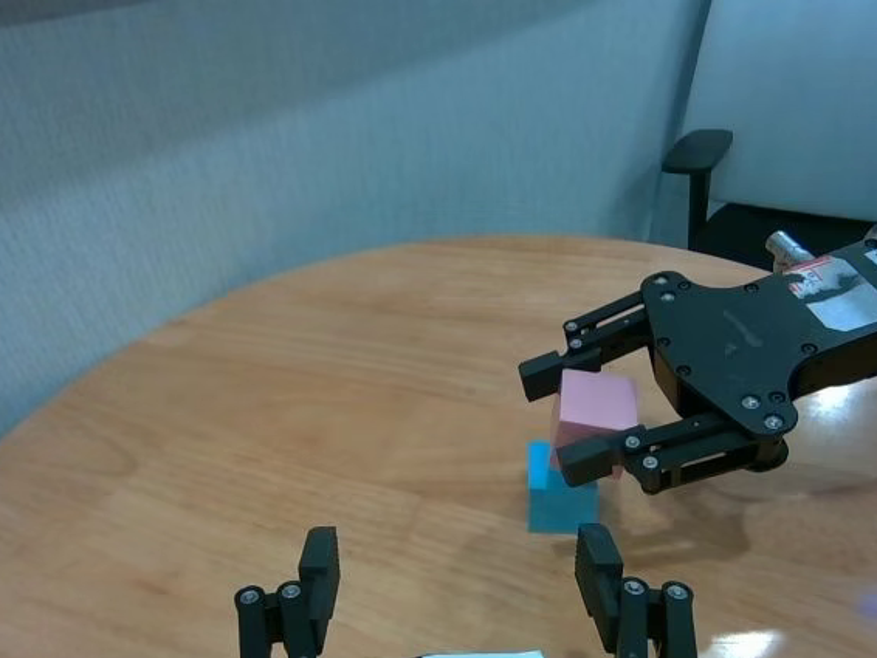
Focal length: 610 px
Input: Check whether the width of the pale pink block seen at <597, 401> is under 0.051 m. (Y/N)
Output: Y
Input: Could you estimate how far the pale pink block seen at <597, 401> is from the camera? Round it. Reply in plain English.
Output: The depth of the pale pink block seen at <597, 401> is 24 cm.
